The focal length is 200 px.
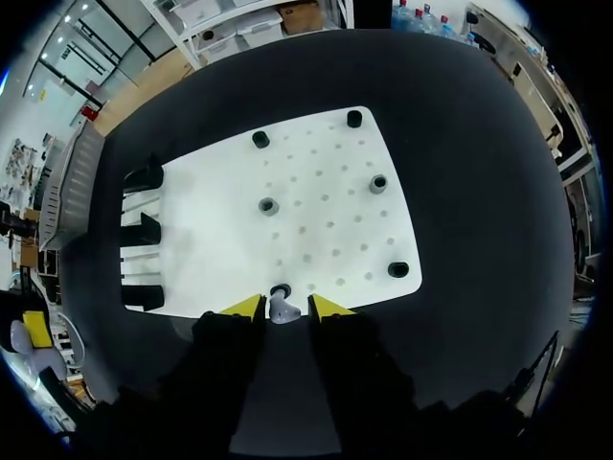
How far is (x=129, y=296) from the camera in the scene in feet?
0.44

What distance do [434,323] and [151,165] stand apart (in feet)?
0.91

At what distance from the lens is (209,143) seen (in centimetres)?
18.4

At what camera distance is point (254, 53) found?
0.689 ft

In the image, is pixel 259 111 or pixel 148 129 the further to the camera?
pixel 148 129

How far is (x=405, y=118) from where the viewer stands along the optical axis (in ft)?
0.49

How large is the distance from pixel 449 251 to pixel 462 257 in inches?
0.58

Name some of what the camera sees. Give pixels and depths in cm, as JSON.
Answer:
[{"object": "small pale earbud", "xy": [282, 310], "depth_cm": 9.8}]

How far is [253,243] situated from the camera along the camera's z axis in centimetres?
14.7

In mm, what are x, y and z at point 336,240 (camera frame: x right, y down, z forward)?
(29, 11, 137)

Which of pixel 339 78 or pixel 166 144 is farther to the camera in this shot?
pixel 166 144

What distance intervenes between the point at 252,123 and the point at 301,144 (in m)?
0.06

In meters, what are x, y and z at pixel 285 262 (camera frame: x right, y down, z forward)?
(-0.006, 0.027, 0.140)

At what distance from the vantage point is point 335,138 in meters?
0.15

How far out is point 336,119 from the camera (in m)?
0.15

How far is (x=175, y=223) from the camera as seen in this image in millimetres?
165

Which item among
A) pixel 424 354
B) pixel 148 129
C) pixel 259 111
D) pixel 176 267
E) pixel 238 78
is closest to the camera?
pixel 424 354

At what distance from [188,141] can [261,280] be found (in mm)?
172
